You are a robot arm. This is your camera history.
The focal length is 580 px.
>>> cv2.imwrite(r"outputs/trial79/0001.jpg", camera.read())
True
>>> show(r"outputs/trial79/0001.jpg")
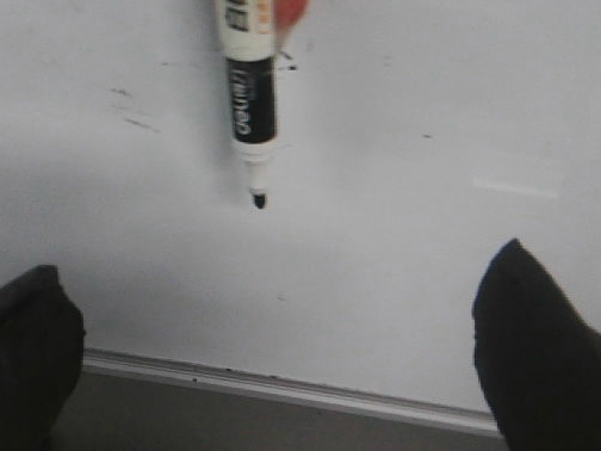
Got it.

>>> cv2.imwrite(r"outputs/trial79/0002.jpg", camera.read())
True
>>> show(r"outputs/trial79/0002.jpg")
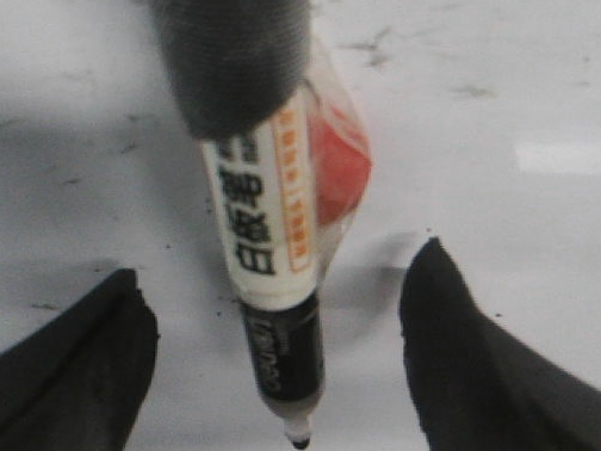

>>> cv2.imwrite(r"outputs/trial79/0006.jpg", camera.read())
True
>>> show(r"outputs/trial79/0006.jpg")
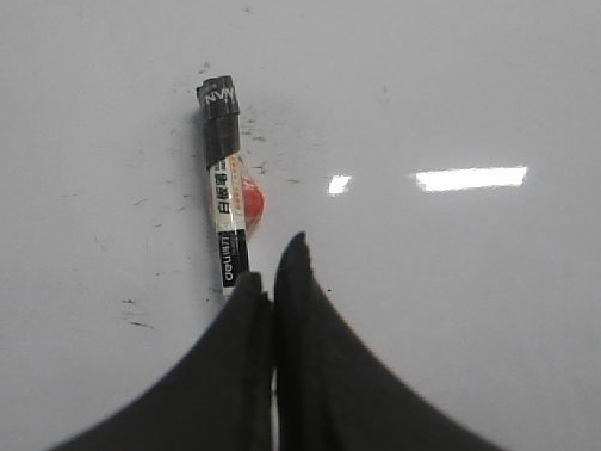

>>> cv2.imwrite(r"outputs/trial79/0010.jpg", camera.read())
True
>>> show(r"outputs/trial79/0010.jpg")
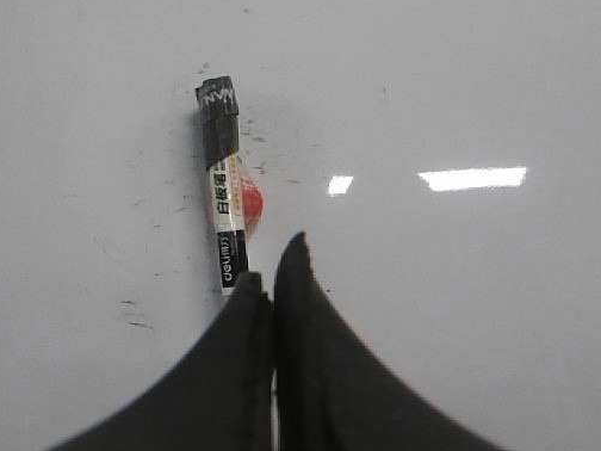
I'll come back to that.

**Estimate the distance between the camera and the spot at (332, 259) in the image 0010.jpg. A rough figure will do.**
Approx. 326 mm.

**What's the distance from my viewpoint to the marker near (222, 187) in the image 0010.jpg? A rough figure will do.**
Approx. 296 mm.

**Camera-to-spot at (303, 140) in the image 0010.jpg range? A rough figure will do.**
Approx. 324 mm.

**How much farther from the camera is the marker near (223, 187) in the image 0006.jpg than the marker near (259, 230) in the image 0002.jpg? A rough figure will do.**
211 mm.

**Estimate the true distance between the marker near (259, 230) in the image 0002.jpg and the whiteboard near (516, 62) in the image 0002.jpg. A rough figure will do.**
Approx. 53 mm.

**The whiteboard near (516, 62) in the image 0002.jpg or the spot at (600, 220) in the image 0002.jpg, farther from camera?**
The spot at (600, 220) in the image 0002.jpg.

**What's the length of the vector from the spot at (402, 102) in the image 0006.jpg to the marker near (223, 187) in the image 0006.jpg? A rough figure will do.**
Approx. 113 mm.

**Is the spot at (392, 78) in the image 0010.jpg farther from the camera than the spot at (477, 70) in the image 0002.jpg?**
Yes.

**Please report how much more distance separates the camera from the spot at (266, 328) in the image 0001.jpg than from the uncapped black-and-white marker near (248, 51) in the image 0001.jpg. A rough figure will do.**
Approx. 121 mm.

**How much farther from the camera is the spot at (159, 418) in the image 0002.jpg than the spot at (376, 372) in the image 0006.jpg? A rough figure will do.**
98 mm.

